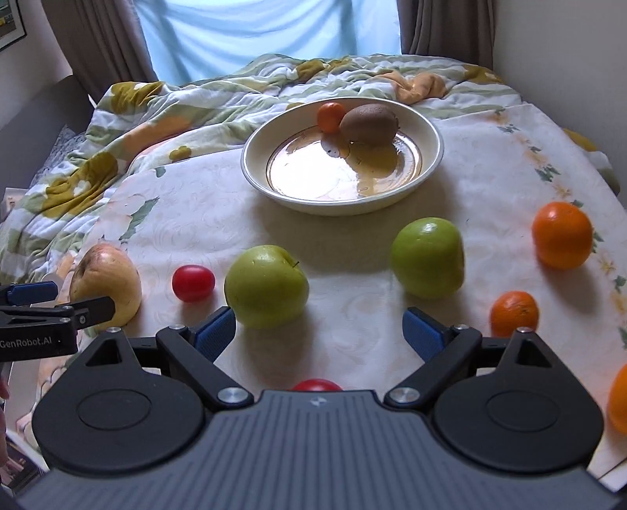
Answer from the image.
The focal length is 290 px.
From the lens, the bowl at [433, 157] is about 238 millimeters away.
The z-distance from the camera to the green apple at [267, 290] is 165 millimeters.
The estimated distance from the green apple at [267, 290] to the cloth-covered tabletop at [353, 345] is 65 millimeters.
